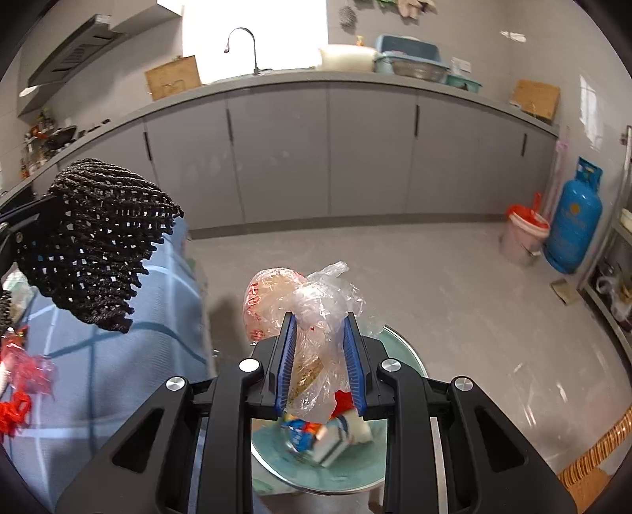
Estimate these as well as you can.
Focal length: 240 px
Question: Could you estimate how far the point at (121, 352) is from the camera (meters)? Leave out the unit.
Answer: 0.157

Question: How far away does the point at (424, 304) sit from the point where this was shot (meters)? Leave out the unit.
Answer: 0.836

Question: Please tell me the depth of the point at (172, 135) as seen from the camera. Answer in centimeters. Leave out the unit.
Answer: 85.9

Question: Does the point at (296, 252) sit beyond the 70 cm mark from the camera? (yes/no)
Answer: yes

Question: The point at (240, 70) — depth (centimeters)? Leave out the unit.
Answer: 113.9

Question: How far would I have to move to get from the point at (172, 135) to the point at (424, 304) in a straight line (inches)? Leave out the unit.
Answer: 50.5

